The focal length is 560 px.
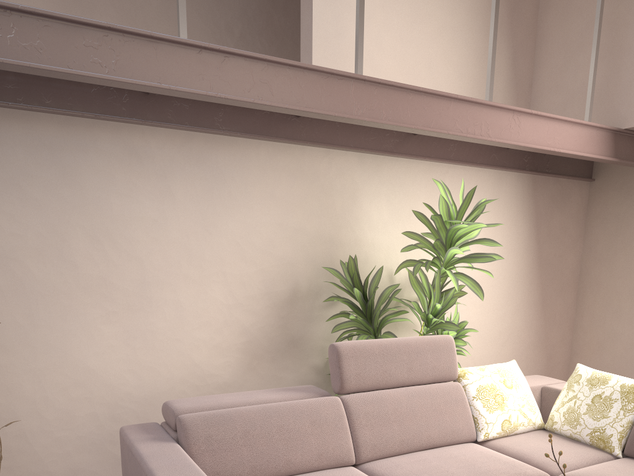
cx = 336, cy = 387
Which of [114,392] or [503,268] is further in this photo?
[503,268]

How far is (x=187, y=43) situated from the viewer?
2327mm

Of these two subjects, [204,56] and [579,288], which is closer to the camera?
[204,56]

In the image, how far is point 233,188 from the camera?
3.27m

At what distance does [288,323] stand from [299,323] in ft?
0.25

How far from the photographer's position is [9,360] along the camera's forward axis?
9.46 feet

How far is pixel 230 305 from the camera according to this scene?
3.41 metres

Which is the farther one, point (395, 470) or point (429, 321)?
point (429, 321)

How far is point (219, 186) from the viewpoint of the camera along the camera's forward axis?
3.23m

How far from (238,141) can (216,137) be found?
0.42 feet

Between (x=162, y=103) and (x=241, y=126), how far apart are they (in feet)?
1.45

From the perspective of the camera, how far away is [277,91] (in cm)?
258

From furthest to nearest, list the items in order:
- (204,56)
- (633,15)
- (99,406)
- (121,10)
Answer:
(121,10) → (633,15) → (99,406) → (204,56)

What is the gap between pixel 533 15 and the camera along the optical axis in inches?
166

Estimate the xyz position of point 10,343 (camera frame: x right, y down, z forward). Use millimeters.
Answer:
(-1663, -230, 2871)

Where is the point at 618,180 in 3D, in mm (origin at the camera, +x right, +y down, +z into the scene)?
(2279, -1679, 4533)

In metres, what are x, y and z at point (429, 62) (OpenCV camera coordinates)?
(0.64, -2.24, 3.86)

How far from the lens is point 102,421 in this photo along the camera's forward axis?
3.17 meters

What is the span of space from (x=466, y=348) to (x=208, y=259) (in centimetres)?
216

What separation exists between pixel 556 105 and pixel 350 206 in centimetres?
187

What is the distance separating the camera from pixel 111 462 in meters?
3.24

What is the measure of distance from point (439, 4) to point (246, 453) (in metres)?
3.37

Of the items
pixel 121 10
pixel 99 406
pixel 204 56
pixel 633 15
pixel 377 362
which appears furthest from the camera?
pixel 121 10
